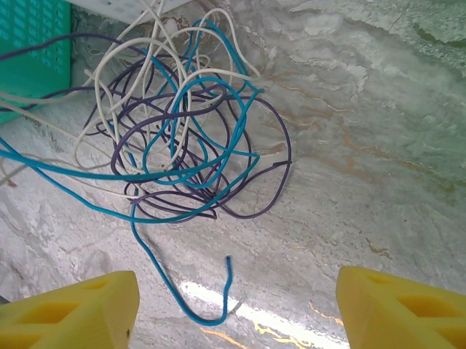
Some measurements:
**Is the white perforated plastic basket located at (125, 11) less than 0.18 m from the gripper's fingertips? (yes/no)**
no

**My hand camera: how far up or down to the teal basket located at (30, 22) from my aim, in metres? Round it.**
0.09 m up.

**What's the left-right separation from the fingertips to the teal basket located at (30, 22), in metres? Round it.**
0.18 m to the left, roughly.

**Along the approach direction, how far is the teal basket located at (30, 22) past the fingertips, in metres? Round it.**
0.21 m in the pointing direction.

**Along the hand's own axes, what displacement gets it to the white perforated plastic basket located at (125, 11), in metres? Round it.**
The gripper should go 0.09 m to the left, 0.09 m up and 0.20 m forward.

